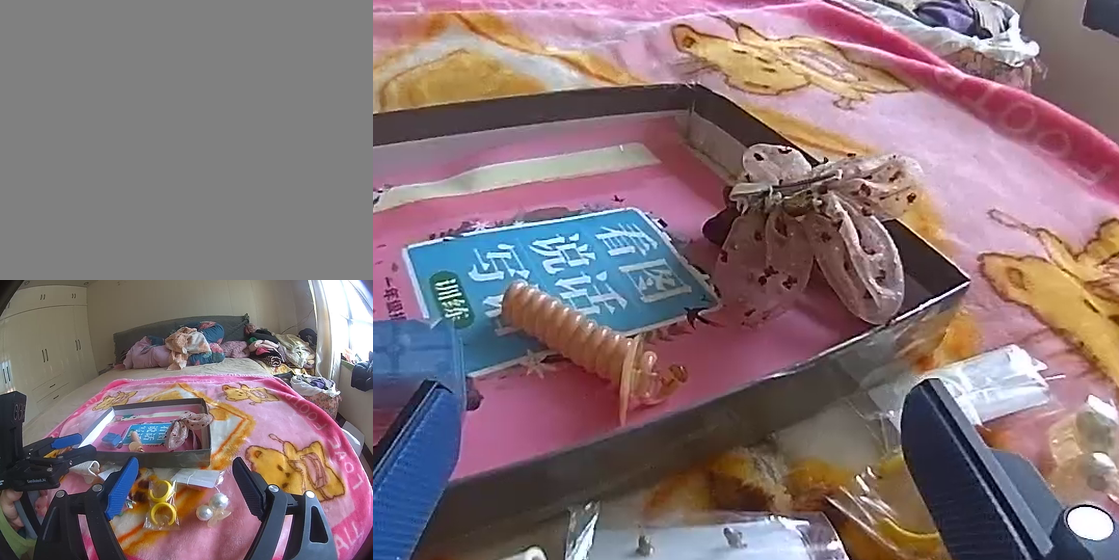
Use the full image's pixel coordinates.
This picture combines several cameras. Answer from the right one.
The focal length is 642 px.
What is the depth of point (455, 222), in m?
0.298
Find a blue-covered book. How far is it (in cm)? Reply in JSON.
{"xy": [573, 271], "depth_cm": 27.9}
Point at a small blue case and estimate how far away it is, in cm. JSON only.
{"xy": [392, 369], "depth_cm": 18.7}
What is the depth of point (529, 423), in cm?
20.9
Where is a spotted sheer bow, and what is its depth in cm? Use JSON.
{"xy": [812, 228], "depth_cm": 24.8}
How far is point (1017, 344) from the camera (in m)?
0.282
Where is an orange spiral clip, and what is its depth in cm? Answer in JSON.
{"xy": [573, 339], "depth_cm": 22.8}
